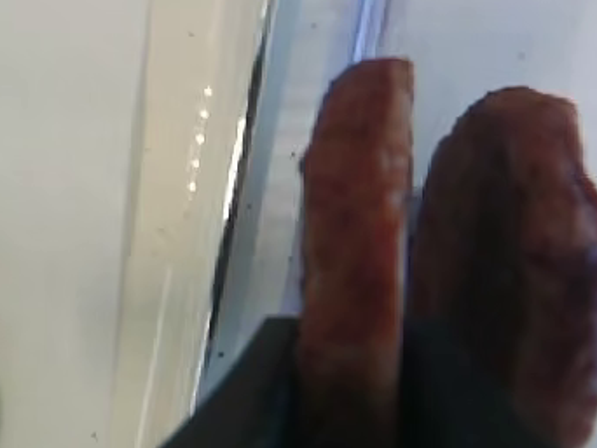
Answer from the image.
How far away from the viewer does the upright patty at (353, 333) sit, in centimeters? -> Close to 10.3 centimeters.
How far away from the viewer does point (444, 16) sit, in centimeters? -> Close to 21.6 centimeters.
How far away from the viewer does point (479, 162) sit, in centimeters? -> Close to 16.6 centimeters.
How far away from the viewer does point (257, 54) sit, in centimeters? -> Close to 21.1 centimeters.
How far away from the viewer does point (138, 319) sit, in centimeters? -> Close to 21.9 centimeters.
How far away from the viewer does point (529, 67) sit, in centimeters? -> Close to 22.0 centimeters.
